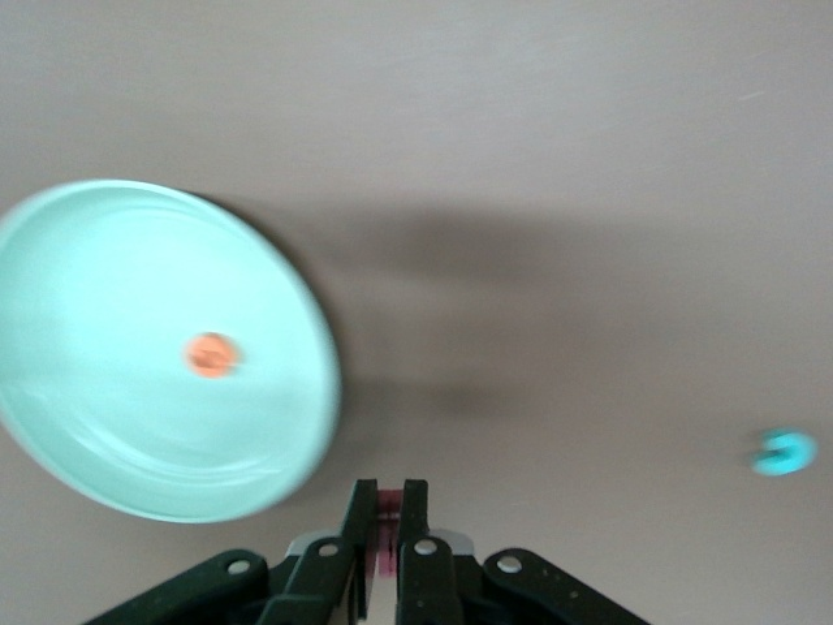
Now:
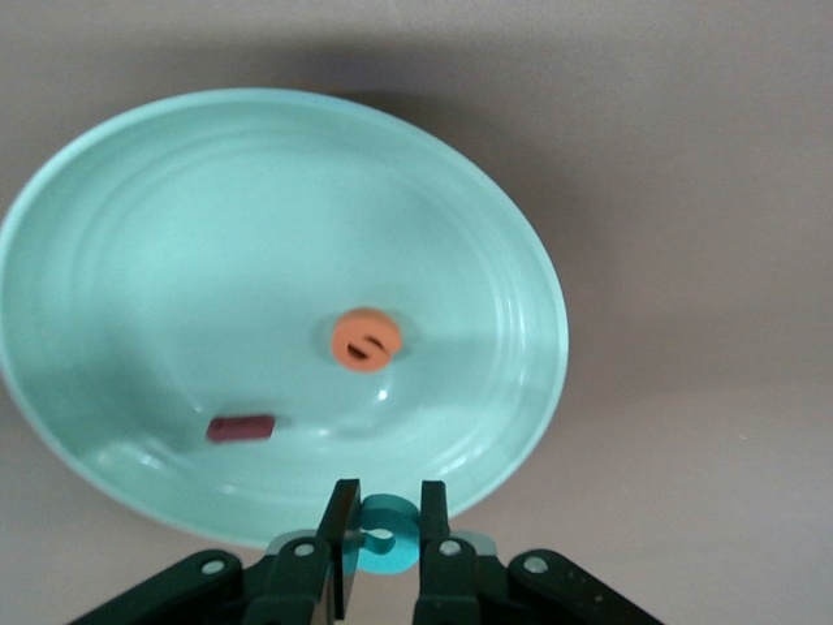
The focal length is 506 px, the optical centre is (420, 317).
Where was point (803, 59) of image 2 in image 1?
[507, 214]
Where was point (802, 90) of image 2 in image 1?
[512, 233]
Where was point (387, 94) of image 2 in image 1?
[243, 199]
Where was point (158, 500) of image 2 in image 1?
[53, 452]
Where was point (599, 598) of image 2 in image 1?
on the gripper
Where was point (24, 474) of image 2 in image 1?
out of view
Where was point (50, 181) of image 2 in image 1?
[31, 219]
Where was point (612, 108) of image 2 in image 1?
[384, 227]
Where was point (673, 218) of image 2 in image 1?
[436, 307]
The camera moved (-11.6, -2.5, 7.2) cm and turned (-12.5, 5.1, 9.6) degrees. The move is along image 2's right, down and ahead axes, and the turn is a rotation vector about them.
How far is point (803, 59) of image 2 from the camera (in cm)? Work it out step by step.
Match in image 1: (507, 214)
Lens distortion: small
Without the rotation = (507, 214) rotated by (12.5, -5.1, -9.6) degrees = (437, 83)
Disparity in x = 437 - 803 = -366 px
Pixels from centre = 437 - 420 = 17 px
Depth = (focal length × move right - pixels from centre × move ahead) / disparity = (506 × (-11.6) - 17 × 7.2) / (-366) = (-5869.6 - 122.4) / (-366) = -5992 / (-366) = 16.4 cm
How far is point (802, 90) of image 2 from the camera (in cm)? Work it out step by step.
Match in image 1: (512, 233)
Lens distortion: small
Without the rotation = (512, 233) rotated by (12.5, -5.1, -9.6) degrees = (445, 104)
Disparity in x = 445 - 802 = -357 px
Pixels from centre = 445 - 420 = 25 px
Depth = (focal length × move right - pixels from centre × move ahead) / disparity = (506 × (-11.6) - 25 × 7.2) / (-357) = (-5869.6 - 180) / (-357) = -6049.6 / (-357) = 16.9 cm
